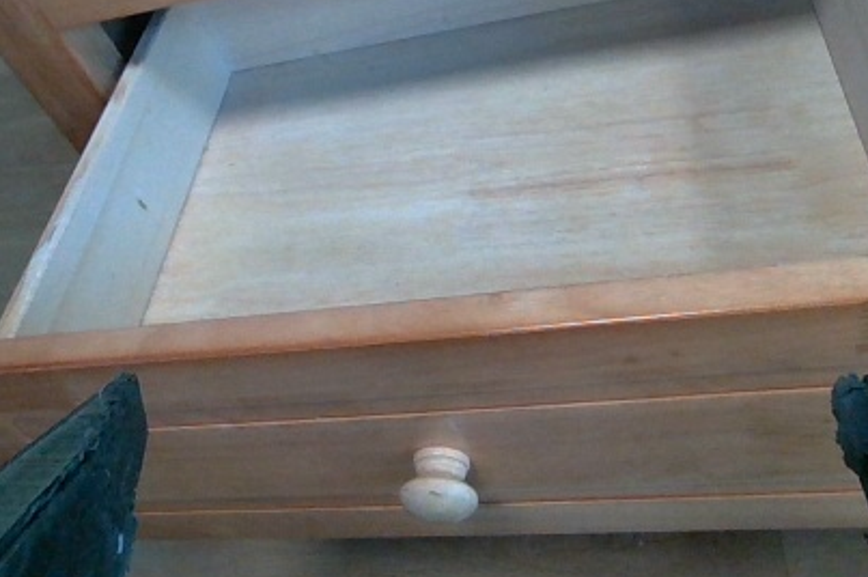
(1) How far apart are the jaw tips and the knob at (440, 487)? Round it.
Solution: About 18 cm
